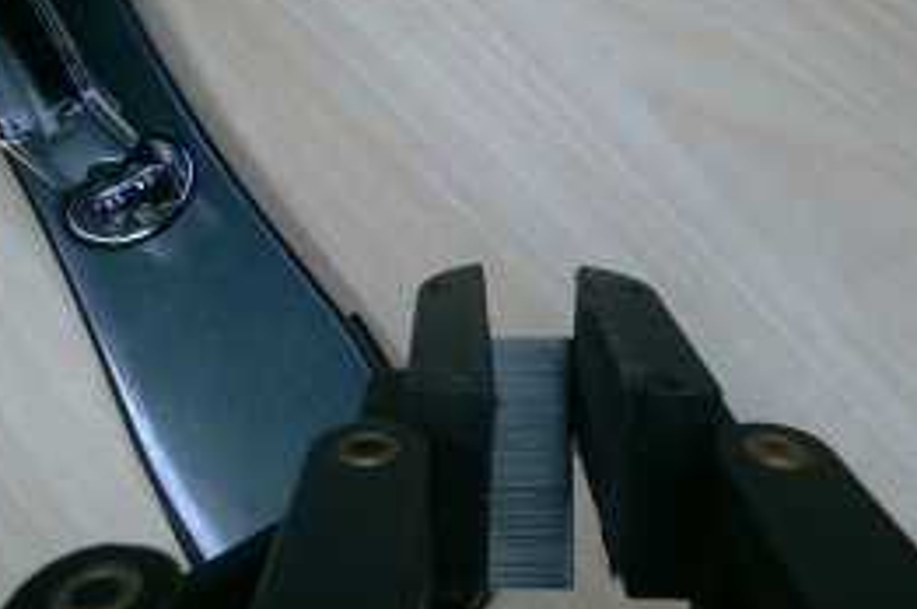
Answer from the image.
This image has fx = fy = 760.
In the real world, the longest dimension of the staple plate at (x=131, y=190) is about 2.9 centimeters.
